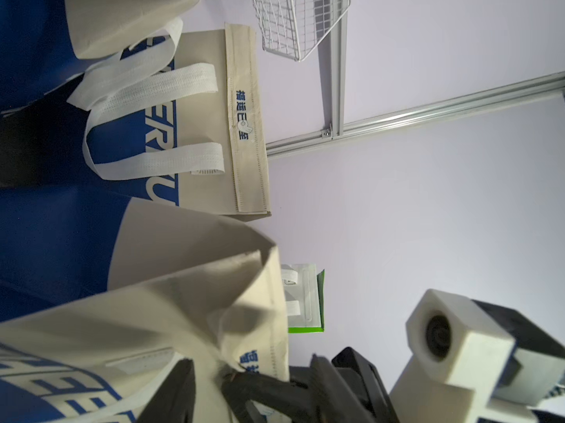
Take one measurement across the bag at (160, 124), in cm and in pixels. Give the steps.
Actual span ≈ 22.8 cm
Edge pixels: (43, 134), (261, 117)
Span in pixels = √((261 − 43)² + (134 − 117)²) = 219 px
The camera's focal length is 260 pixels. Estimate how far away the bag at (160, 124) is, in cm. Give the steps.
Distance from the camera = focal length × actual span / span in pixels = 260 × 22.8 / 219 = 27.1 cm
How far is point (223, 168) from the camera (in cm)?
25.3
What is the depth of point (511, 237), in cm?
63.5
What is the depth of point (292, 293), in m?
0.516
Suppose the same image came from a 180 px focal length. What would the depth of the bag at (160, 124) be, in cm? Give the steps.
Distance from the camera = focal length × actual span / span in pixels = 180 × 22.8 / 219 = 18.7 cm
